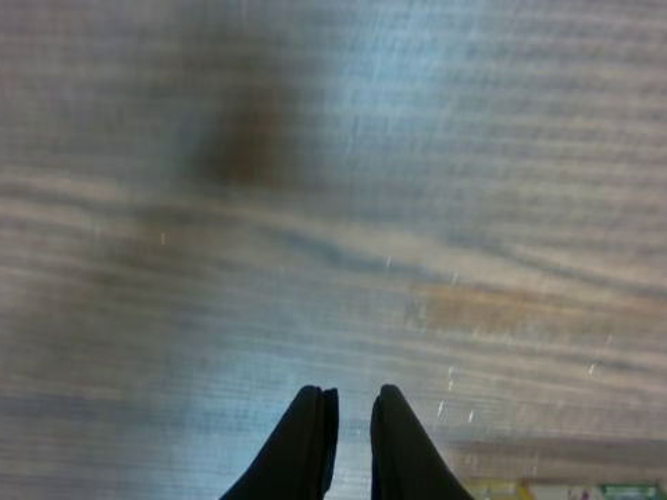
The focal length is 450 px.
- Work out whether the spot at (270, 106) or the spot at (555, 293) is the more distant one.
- The spot at (555, 293).
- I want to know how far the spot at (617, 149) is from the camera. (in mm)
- 146 millimetres.
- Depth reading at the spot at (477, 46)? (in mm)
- 134 millimetres.
